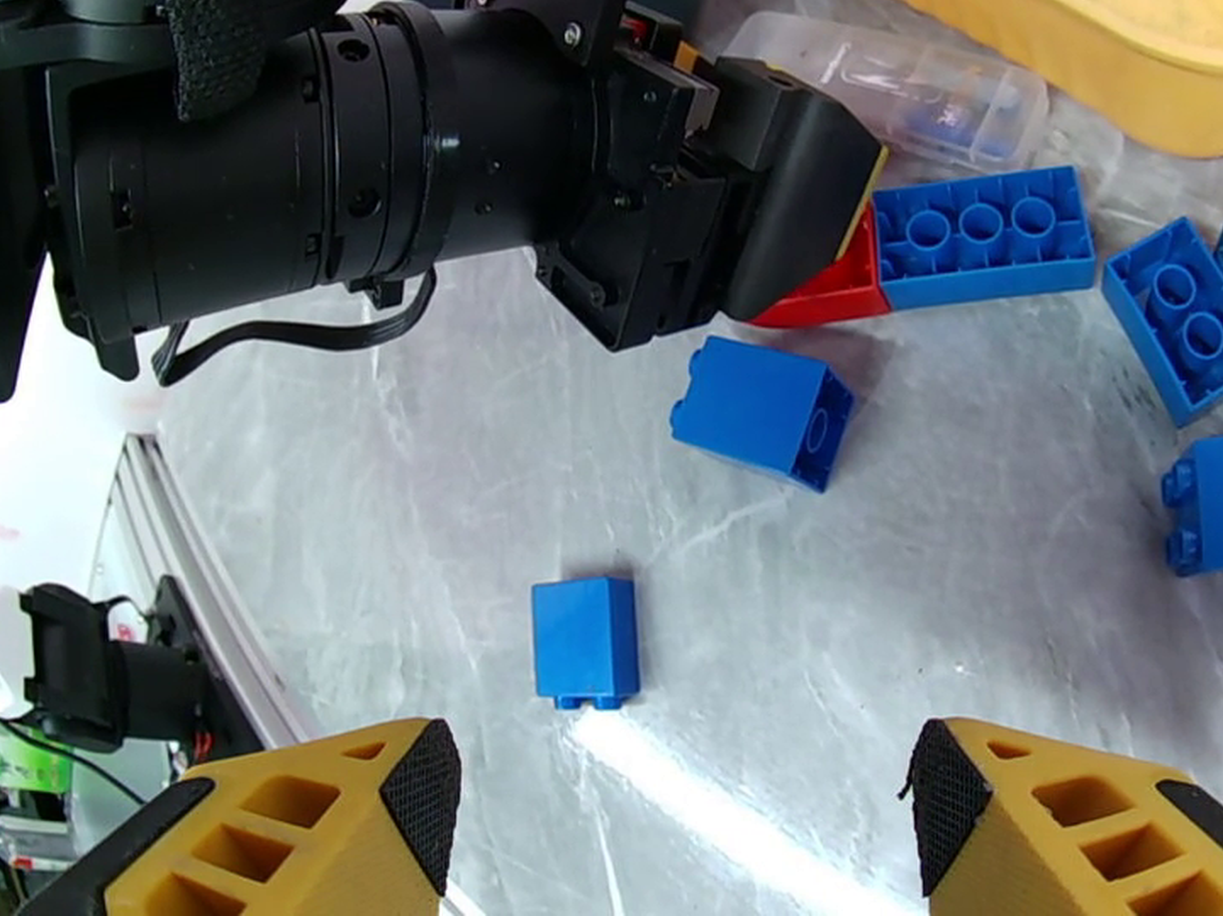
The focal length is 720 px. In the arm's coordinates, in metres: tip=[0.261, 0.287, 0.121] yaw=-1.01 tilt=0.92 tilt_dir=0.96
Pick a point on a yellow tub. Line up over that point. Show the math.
Yellow tub: pixel (1176, 4)
Spot straight below the gripper: (871, 699)
Offset right in the picture ≈ 0.158 m
Offset up in the picture ≈ 0.220 m
Picture right, in the arm's axes = (cos(yaw), sin(yaw)) = (cos(-1.01), sin(-1.01)) = (0.532, -0.847)
Picture up, in the arm's axes = (-sin(yaw), cos(yaw)) = (0.847, 0.532)
Move = offset right * picture right + offset up * picture up = 0.158 * (0.532, -0.847) + 0.220 * (0.847, 0.532) = (0.270, -0.017) m
Goal = tip + move = (0.261, 0.287) + (0.270, -0.017) = (0.531, 0.270) m
Distance to move = sqrt(0.270^2 + (-0.017)^2) = 0.271 m
Already lined up (within 0.02 m)? 0.271 >= 0.02, so no
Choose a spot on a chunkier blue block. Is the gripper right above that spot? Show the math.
Chunkier blue block: pixel (1200, 345)
Spot straight below the gripper: (871, 699)
Offset right in the picture ≈ 0.107 m
Offset up in the picture ≈ 0.083 m
Picture right, in the arm's axes = (cos(yaw), sin(yaw)) = (cos(-1.01), sin(-1.01)) = (0.532, -0.847)
Picture up, in the arm's axes = (-sin(yaw), cos(yaw)) = (0.847, 0.532)
Move = offset right * picture right + offset up * picture up = 0.107 * (0.532, -0.847) + 0.083 * (0.847, 0.532) = (0.127, -0.046) m
Goal = tip + move = (0.261, 0.287) + (0.127, -0.046) = (0.388, 0.241) m
Distance to move = sqrt(0.127^2 + (-0.046)^2) = 0.135 m
Lined up (within 0.02 m)? 0.135 >= 0.02, so no
